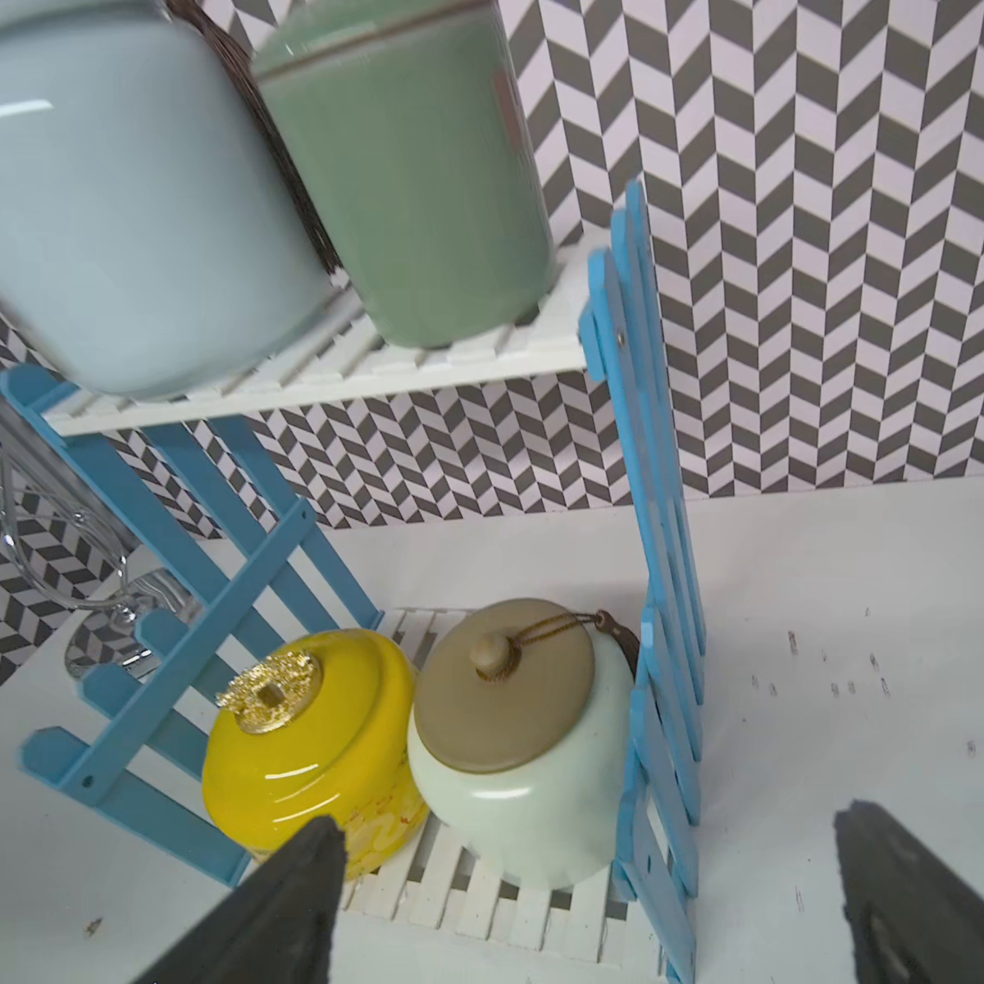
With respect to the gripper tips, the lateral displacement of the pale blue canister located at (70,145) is 16.1 cm to the left.
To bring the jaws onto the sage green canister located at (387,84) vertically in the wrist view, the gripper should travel 11.9 cm up.
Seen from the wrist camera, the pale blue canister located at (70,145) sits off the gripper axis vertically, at 10.8 cm up.
